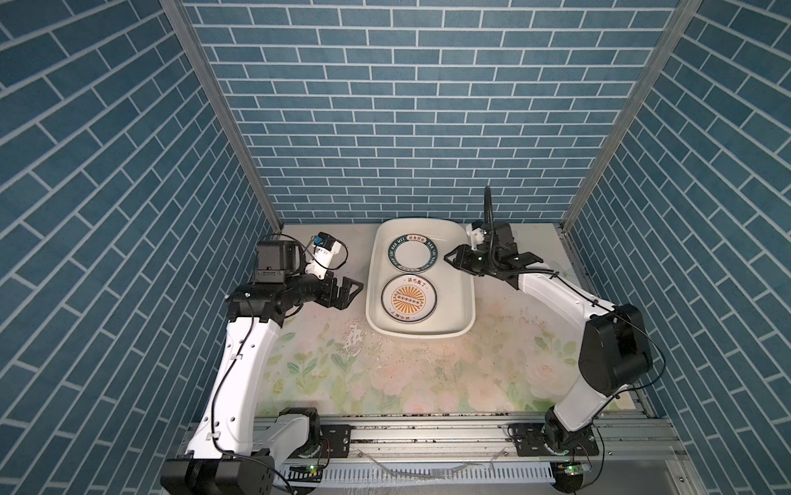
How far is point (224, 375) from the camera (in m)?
0.415
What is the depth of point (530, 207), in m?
1.214
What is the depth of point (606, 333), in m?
0.462
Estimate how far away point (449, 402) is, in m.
0.818
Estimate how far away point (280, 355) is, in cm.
89.7
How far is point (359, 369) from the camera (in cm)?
86.8
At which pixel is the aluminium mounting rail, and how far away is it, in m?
(394, 443), 0.764 m
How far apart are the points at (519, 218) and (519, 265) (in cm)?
67.5
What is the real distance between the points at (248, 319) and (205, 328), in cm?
50.4
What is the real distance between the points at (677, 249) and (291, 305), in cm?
90.7
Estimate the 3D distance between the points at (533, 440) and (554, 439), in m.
0.101
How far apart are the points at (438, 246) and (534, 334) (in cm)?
44.3
